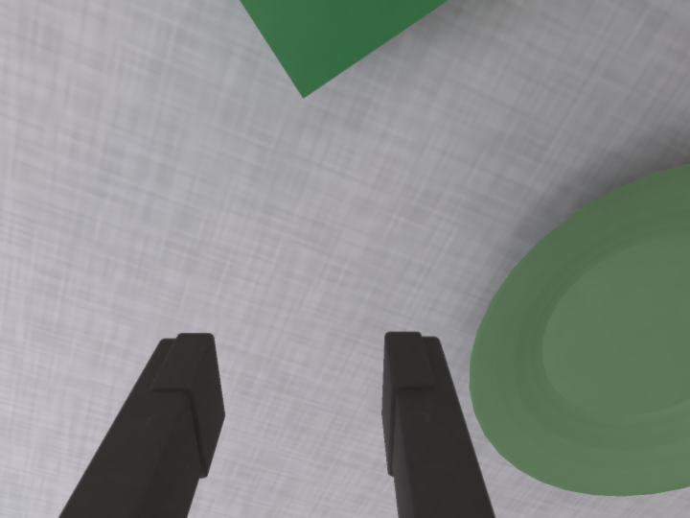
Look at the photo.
For this image, is the spot at pixel (451,181) less than 20 in away from the camera?
(1) Yes
(2) No
(1)

the depth at the plate @ (595,347)?
(1) 8.5 in
(2) 13.5 in
(1)

i need the depth for the spot at pixel (315,84)
(1) 4.5 in
(2) 2.4 in
(1)

Estimate the distance from the camera to the spot at pixel (459,301).
(1) 8.3 in
(2) 4.5 in
(1)

Is the camera closer to the spot at pixel (11,91) than to the spot at pixel (499,458)?
(1) Yes
(2) No
(1)

At what distance from the camera does the spot at pixel (303,511) appear?
(1) 106.4 in
(2) 49.3 in
(3) 22.8 in
(4) 10.6 in
(4)

depth from camera for the spot at pixel (33,503)
(1) 10.3 in
(2) 19.5 in
(1)

